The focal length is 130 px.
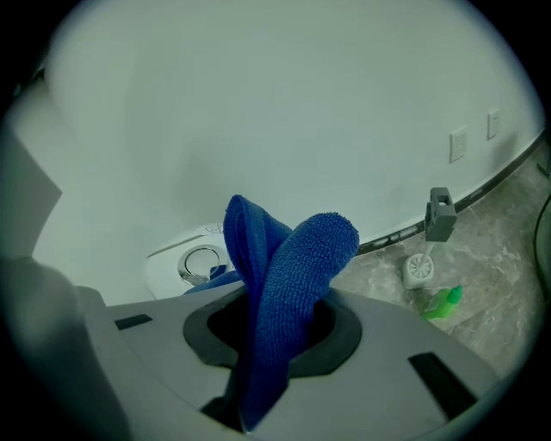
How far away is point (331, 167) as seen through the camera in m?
0.297

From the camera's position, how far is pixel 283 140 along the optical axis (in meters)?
0.270

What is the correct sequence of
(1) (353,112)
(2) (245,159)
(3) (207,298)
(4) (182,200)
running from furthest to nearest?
(4) (182,200), (2) (245,159), (1) (353,112), (3) (207,298)

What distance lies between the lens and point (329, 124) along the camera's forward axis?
0.230 m

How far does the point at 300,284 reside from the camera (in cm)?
6.5

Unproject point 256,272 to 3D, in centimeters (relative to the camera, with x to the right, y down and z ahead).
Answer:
(-1.1, 3.4, 7.6)

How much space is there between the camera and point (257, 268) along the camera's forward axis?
0.254 feet

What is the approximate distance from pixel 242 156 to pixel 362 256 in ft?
2.098

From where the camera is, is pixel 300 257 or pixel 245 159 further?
pixel 245 159

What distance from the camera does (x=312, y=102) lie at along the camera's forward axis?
8.08 inches

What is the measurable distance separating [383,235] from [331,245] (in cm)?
54.4

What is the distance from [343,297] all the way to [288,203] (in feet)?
1.119

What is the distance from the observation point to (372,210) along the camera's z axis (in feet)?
1.211

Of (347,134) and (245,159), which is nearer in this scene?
(347,134)

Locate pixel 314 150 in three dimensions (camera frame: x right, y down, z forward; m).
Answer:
(0.091, -0.157, 0.275)

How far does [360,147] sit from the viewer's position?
25.1 centimetres

